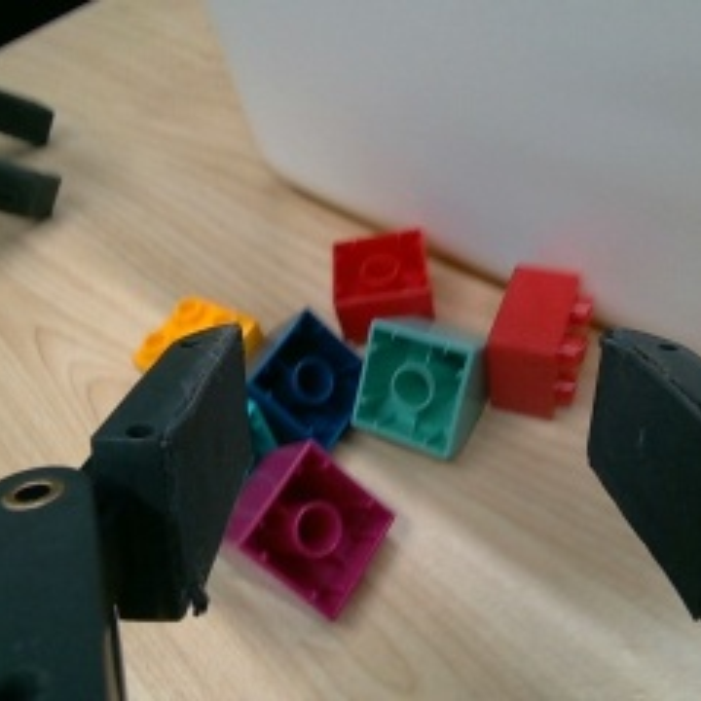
4 cm wide hole, the red block located at (535, 340) pass or not Answer: Yes
